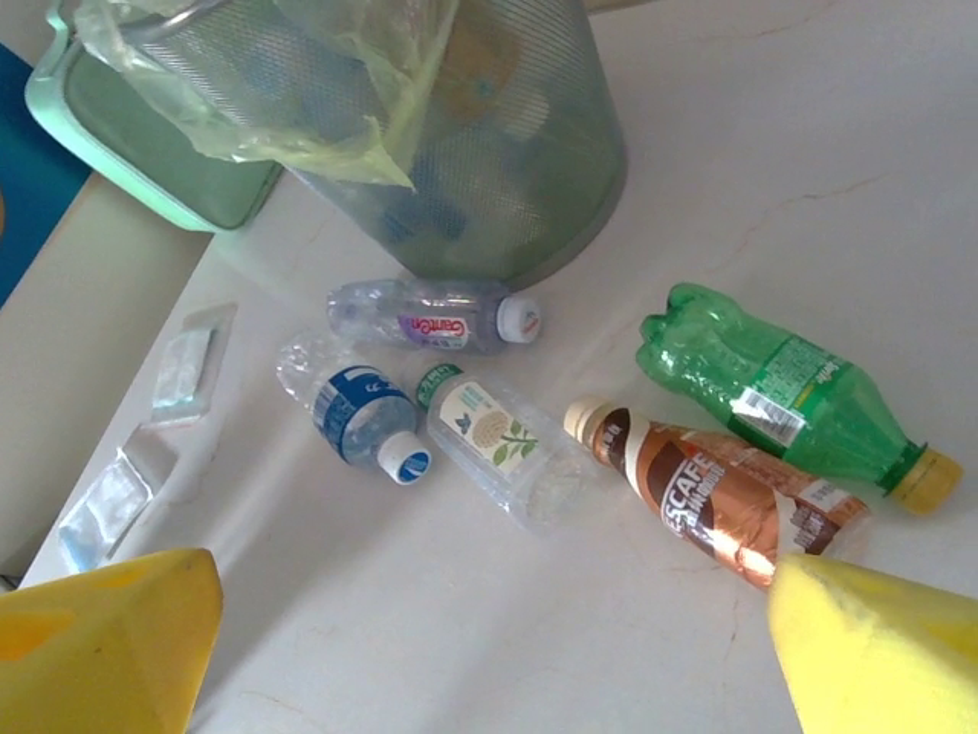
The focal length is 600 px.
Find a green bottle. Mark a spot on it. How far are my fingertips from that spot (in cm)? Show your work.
Where the fingertips would meet: pixel (494, 581), depth ≈ 9.4 cm
Green bottle: pixel (803, 404), depth ≈ 28.3 cm
Ahead = object depth - fingertip depth = 28.3 - 9.4 = 18.9 cm
Right of the fingertips ≈ 14.9 cm
Down from the fingertips ≈ -1.6 cm
Total distance = sqrt(ahead^2 + right^2 + down^2) = sqrt(18.9^2 + 14.9^2 + (-1.6)^2) = 24.1 cm
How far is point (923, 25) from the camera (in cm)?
40.8
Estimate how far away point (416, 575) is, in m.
0.402
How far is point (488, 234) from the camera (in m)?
0.415
